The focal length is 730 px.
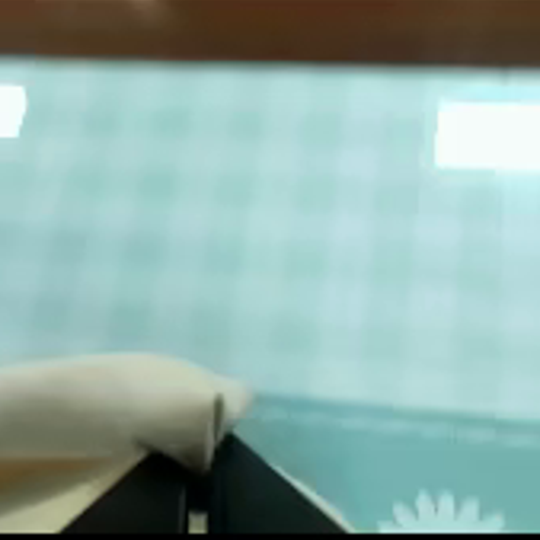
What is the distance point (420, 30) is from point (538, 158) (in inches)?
7.50

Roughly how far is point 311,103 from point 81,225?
265 millimetres

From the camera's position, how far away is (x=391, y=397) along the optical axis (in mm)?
638

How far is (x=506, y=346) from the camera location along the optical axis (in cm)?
65.4

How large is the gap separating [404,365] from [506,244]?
151 millimetres

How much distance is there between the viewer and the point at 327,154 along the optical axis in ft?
2.438

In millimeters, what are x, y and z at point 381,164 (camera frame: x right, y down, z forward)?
(108, -102, 736)

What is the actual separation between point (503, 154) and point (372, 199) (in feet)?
0.431

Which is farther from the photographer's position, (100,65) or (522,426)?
(100,65)

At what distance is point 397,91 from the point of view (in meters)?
0.769

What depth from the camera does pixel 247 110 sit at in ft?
2.516

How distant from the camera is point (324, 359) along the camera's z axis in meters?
0.655

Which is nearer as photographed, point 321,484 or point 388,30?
point 321,484

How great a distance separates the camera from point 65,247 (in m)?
0.712

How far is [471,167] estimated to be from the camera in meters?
0.731

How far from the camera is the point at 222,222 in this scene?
0.717 m

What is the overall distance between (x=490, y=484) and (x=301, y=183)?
1.055 feet

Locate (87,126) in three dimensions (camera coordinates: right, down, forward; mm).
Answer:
(-192, -152, 767)

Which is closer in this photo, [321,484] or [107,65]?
[321,484]

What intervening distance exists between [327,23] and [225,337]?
371 millimetres

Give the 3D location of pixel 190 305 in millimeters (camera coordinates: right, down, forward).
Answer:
(-75, 33, 683)
